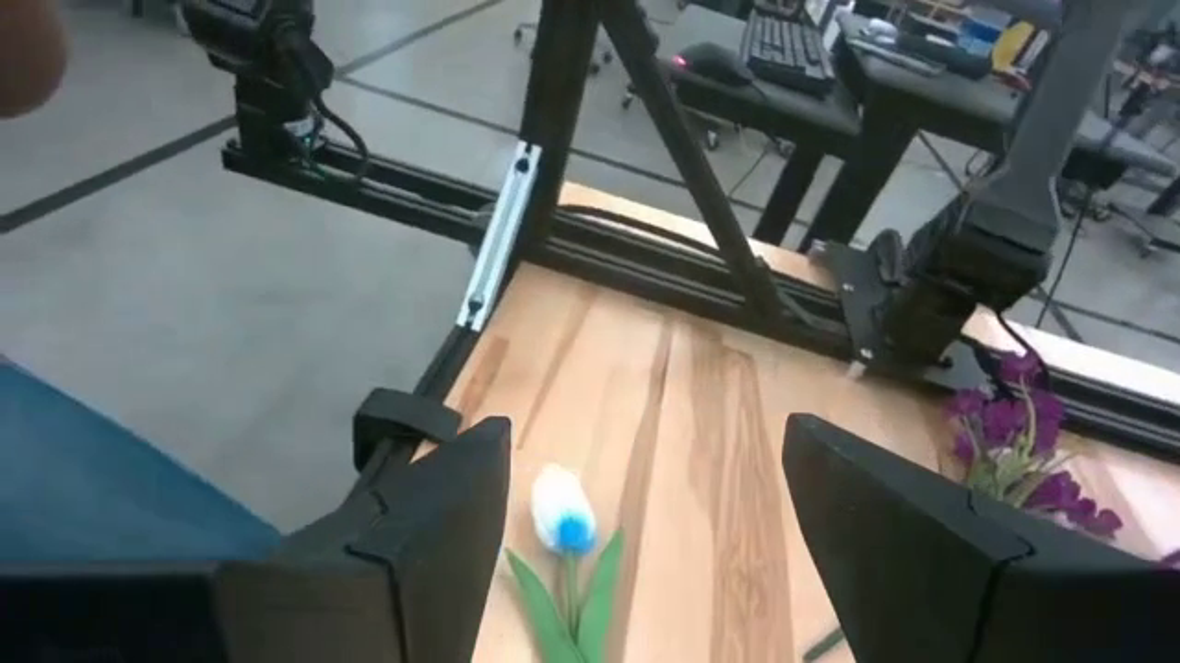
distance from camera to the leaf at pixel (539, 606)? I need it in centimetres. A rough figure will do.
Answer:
30 centimetres.
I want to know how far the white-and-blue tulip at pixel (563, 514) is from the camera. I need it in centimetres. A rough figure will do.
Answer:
32 centimetres.
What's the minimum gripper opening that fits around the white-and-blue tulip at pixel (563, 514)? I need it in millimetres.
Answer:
32 millimetres.
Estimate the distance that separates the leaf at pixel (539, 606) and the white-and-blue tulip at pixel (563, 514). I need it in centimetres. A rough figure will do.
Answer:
5 centimetres.
